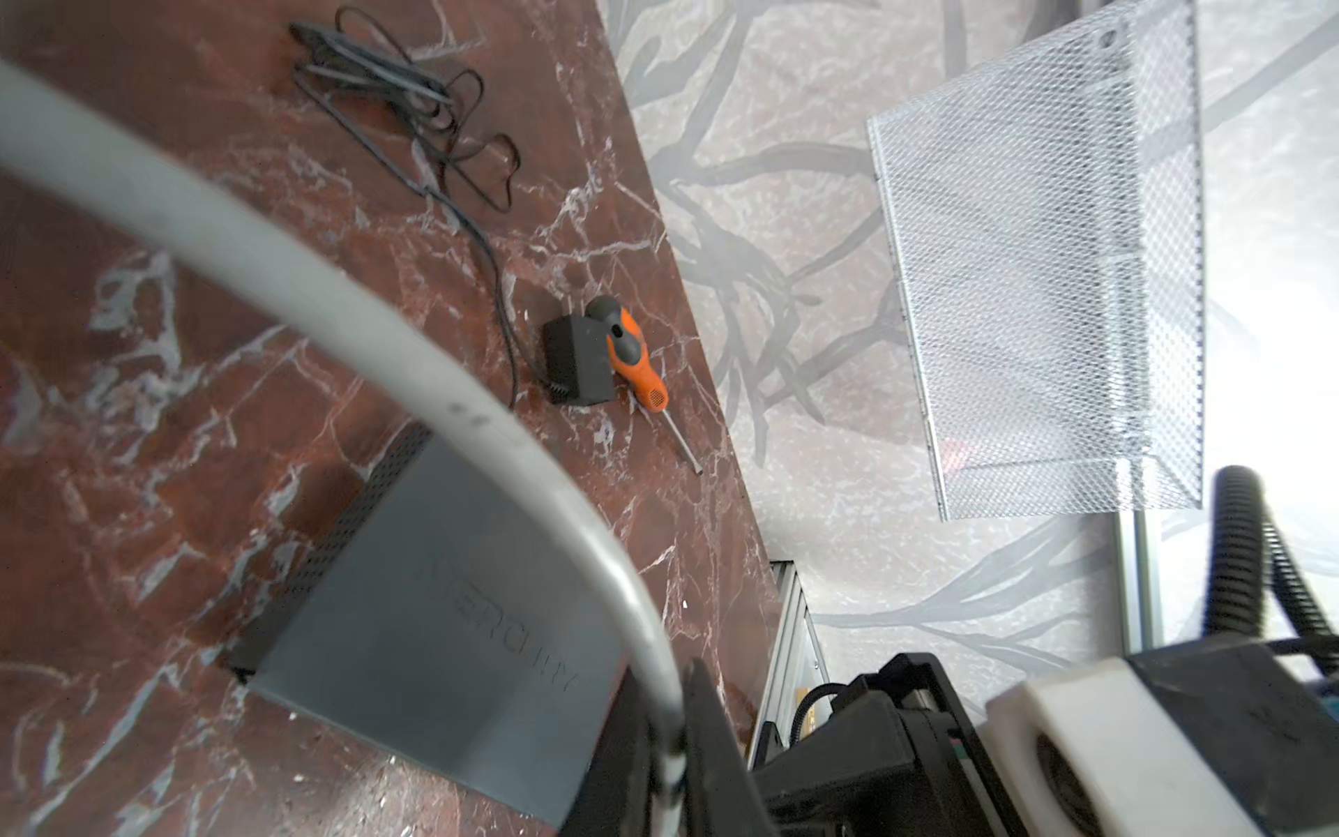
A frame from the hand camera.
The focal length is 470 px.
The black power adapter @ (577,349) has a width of 38 millimetres.
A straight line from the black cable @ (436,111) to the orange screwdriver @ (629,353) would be 167 millimetres long.
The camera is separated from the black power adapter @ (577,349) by 282 millimetres.
